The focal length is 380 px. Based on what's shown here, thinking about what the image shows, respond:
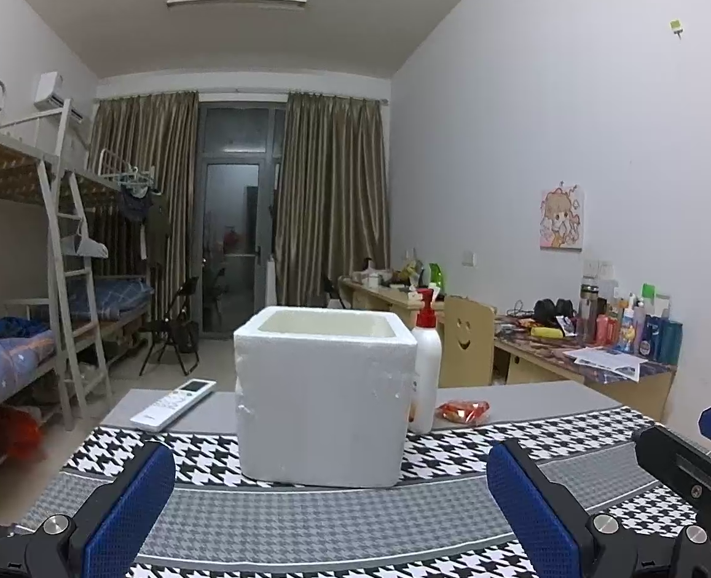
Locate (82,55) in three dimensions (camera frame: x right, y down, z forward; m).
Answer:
(-2.718, -2.565, 2.599)

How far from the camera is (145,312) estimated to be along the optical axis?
325.8 centimetres

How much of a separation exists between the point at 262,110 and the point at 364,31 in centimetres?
148.6

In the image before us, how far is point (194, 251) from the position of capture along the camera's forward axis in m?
3.738

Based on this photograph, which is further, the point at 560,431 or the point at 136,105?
the point at 136,105

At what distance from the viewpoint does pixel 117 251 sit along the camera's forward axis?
338.3 centimetres

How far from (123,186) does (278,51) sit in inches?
84.62

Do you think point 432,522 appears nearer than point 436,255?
Yes

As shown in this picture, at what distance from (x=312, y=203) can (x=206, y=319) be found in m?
1.701

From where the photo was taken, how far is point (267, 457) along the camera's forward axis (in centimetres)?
34.7

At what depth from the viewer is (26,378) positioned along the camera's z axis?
44.80 inches

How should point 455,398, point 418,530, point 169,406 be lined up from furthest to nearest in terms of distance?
point 455,398 > point 169,406 > point 418,530

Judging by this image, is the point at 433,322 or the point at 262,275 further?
the point at 262,275

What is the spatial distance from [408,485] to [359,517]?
80mm

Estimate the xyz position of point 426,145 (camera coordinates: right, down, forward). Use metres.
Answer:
(0.634, -1.281, 3.162)

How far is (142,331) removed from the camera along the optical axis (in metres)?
2.920

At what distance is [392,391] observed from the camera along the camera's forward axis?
1.126 ft

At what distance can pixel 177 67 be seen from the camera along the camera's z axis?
3.389m

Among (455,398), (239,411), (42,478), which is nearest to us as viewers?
(239,411)

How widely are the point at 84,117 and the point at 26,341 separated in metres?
2.962

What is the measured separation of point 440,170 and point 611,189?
5.662 feet

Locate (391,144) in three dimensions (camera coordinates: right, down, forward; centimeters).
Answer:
(41.2, -162.8, 402.5)

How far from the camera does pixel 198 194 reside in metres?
3.722
